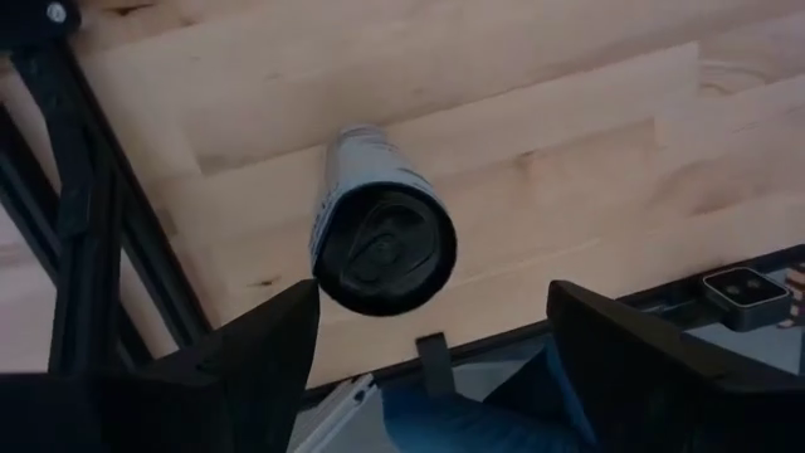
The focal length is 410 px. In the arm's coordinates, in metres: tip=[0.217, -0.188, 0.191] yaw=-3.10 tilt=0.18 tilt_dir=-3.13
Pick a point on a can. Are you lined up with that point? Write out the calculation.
Can: at (384, 244)
Where the gripper would land: (411, 240)
Gap right in the image ≈ -0.010 m
Gap up in the image ≈ -0.001 m
Image right, in the arm's axes = (cos(yaw), sin(yaw)) = (cos(-3.10), sin(-3.10)) = (-0.999, -0.042)
Image up, in the arm's axes = (-sin(yaw), cos(yaw)) = (0.042, -0.999)
Move = gap right × image right + gap up × image up = -0.010 × (-0.999, -0.042) + (-0.001) × (0.042, -0.999) = (0.010, 0.001) m
New position = tip + move = (0.217, -0.188) + (0.010, 0.001) = (0.227, -0.187) m
Distance to move = √(0.010² + 0.001²) = 0.010 m
Lined up (within 0.02 m)? 0.010 < 0.02, so yes
